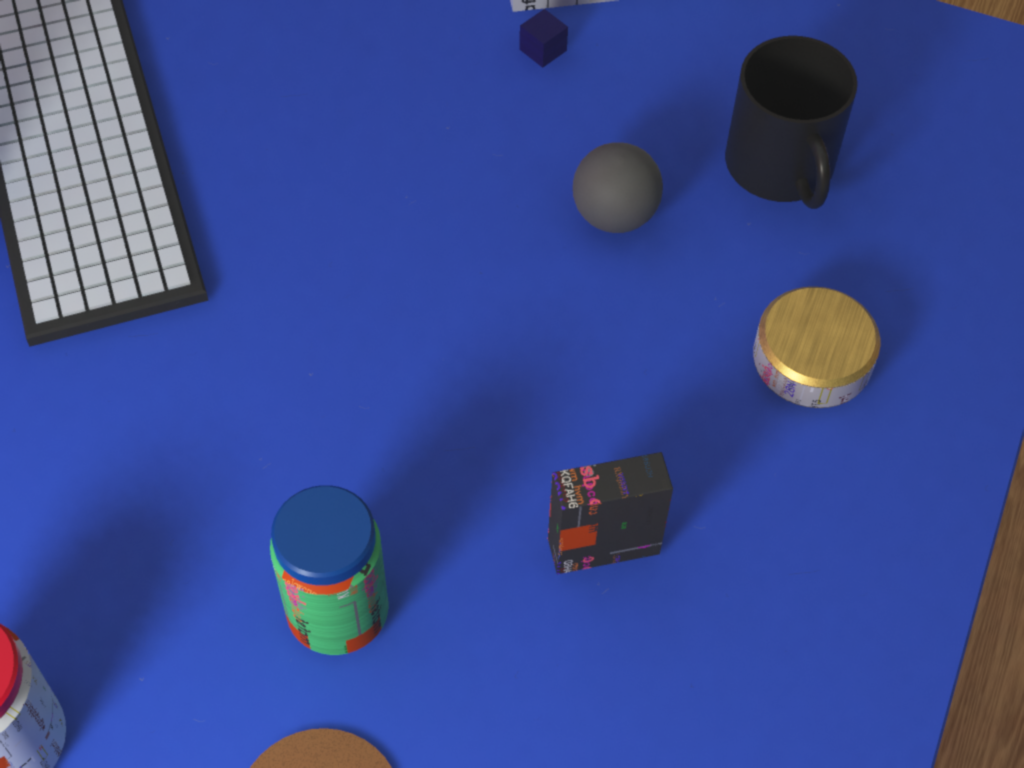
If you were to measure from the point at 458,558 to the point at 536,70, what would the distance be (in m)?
0.437

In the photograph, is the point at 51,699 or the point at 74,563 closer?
the point at 51,699

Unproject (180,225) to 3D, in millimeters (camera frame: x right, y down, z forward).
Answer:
(-245, -117, 1205)

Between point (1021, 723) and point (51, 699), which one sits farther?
point (1021, 723)

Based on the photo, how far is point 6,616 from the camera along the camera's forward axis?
1.054 metres

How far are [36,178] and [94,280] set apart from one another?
0.357 feet

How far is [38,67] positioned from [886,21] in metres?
0.685

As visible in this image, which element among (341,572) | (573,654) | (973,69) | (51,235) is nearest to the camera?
(341,572)

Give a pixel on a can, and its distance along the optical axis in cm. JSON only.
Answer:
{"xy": [816, 347], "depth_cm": 113.0}

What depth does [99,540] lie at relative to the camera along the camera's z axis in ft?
3.555

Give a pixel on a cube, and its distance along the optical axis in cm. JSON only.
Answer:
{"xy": [543, 38], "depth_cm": 129.1}

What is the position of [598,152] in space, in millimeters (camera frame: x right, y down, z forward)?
(63, -168, 1187)

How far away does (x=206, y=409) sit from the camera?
44.81 inches

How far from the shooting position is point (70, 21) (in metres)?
1.308

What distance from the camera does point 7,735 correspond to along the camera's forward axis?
922mm

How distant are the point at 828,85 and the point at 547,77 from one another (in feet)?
0.736

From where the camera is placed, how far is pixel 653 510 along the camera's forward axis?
3.361 feet

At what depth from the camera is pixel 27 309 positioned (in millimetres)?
1164

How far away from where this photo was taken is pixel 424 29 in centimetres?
133.2
